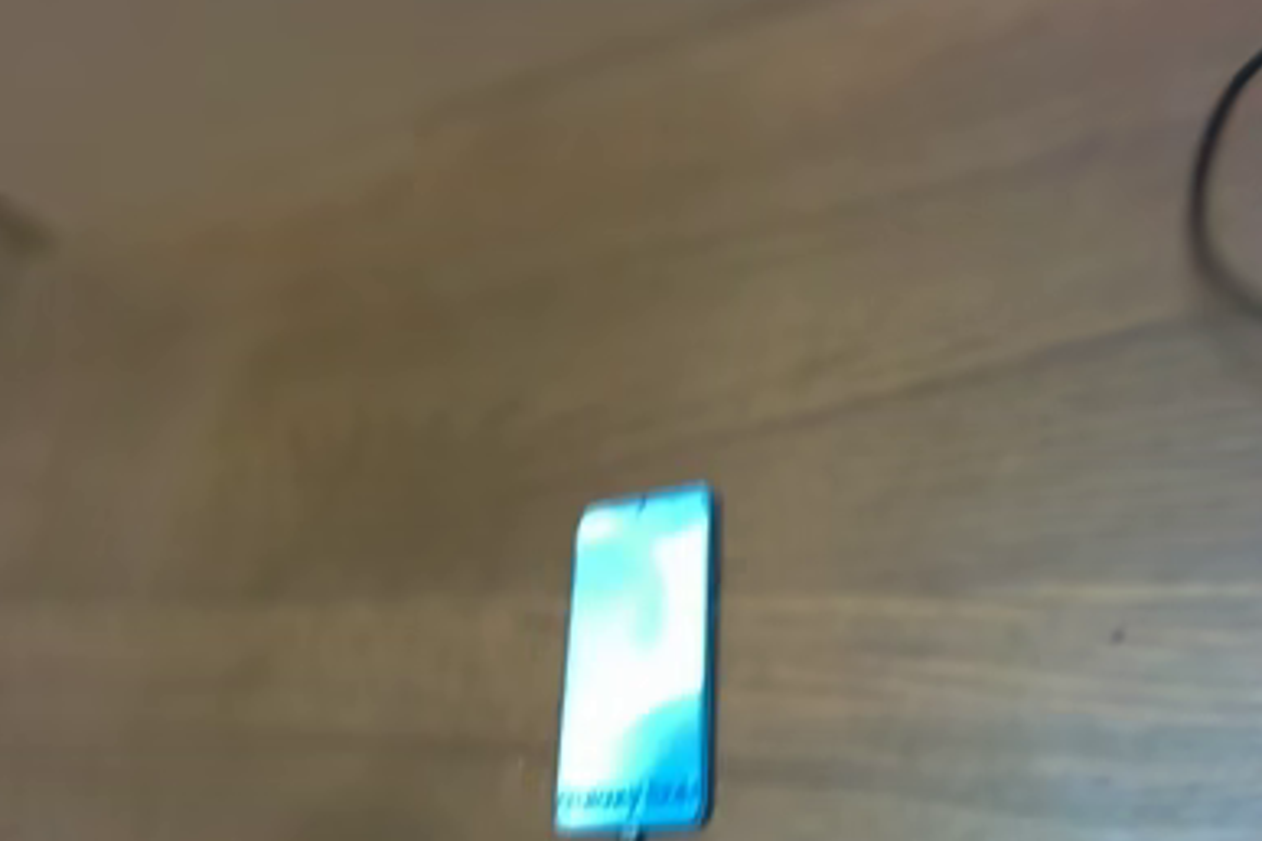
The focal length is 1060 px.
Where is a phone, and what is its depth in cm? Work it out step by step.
Pixel: (640, 630)
Edges: (633, 831), (640, 495)
Size in pixels = √((640 − 633)² + (831 − 495)²) = 336 px
Physical size ≈ 16.0 cm
Distance from the camera = focal length × physical size ÷ size in pixels = 1060 × 16.0 ÷ 336 = 50.5 cm
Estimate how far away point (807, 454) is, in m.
0.489
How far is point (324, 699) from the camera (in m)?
0.586
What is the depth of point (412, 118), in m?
0.770
